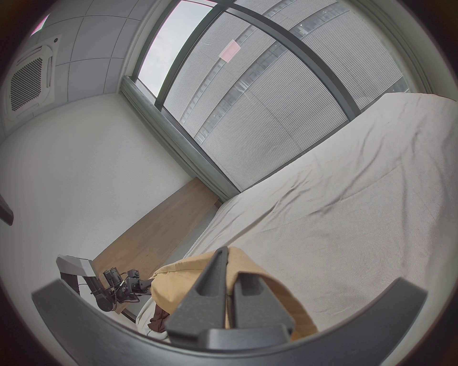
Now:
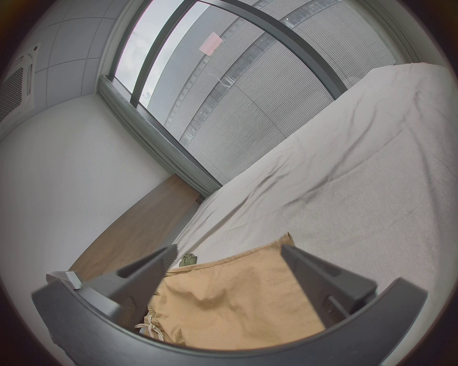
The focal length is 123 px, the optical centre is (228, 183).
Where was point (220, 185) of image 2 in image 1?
[238, 190]
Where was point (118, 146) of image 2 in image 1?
[142, 147]
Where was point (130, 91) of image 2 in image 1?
[155, 95]
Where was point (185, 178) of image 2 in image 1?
[206, 182]
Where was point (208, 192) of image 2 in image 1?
[226, 196]
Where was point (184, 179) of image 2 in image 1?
[205, 183]
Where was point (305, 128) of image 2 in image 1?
[322, 148]
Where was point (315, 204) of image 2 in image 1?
[331, 215]
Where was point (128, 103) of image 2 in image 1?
[153, 106]
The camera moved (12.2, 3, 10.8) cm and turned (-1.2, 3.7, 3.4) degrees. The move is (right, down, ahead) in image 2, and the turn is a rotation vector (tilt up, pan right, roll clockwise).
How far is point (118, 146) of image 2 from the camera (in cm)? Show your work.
In image 1: (142, 147)
Lens distortion: too large to triangulate
Estimated depth: about 109.0 cm
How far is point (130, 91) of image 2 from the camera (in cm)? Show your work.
In image 1: (155, 95)
Lens distortion: too large to triangulate
Estimated depth: about 117.7 cm
